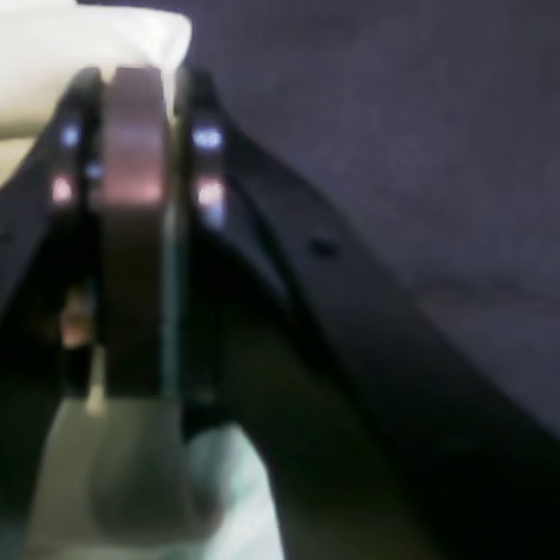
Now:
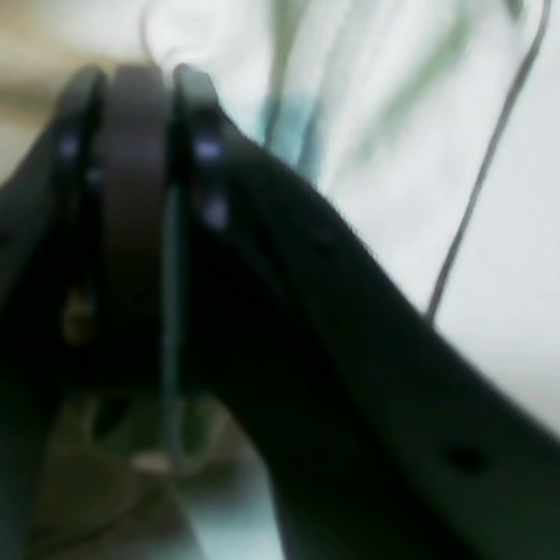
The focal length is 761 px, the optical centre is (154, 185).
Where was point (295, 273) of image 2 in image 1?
on the gripper
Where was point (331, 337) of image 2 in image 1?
on the gripper
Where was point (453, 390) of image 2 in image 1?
on the gripper
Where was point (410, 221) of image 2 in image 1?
out of view
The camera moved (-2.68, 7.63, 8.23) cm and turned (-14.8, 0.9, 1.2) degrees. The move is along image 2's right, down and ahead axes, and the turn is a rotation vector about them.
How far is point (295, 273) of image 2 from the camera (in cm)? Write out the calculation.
Match in image 1: it moves with the camera, so can't triangulate
Depth by eye ≈ 7.7 cm
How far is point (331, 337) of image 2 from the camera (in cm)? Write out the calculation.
Match in image 1: it moves with the camera, so can't triangulate
Depth by eye ≈ 7.0 cm
